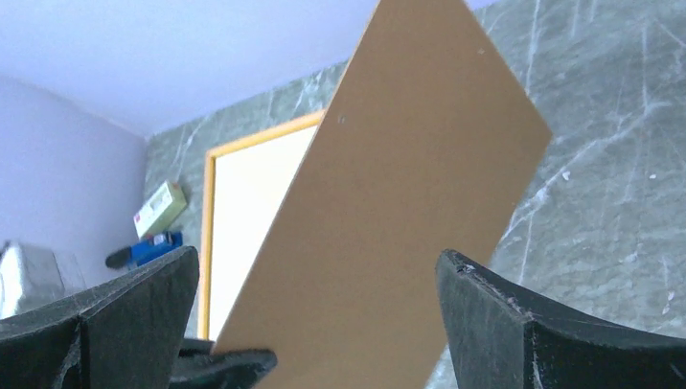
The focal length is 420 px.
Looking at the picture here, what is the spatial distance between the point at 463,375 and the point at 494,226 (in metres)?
0.359

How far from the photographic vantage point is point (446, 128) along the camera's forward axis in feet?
1.078

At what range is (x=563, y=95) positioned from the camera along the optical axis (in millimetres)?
486

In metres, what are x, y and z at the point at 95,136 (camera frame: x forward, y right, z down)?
(0.819, -0.498, -0.116)

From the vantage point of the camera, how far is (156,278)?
4.42 inches

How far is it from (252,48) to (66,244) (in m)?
0.483

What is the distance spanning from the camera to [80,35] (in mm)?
606

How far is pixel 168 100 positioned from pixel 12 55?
23.9cm

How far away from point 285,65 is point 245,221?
265 mm

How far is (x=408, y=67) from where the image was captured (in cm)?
28.0

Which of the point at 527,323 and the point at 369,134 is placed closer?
the point at 527,323

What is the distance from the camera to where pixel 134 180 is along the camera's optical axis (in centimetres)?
87.1

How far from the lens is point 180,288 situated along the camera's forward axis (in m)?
0.131

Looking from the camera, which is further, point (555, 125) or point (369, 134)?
point (555, 125)

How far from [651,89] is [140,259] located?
0.798 m

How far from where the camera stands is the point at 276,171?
0.677m

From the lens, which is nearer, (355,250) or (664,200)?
(355,250)

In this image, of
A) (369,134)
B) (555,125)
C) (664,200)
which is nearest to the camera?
(369,134)

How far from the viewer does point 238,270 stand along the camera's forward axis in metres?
0.671

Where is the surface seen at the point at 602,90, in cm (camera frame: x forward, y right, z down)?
(46.7, 28.6, -11.5)

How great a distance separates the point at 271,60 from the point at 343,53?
11.7 centimetres

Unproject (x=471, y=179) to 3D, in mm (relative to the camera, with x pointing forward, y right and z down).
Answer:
(379, 116, -13)

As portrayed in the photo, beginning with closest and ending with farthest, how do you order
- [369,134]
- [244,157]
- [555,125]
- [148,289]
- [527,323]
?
[527,323]
[148,289]
[369,134]
[555,125]
[244,157]
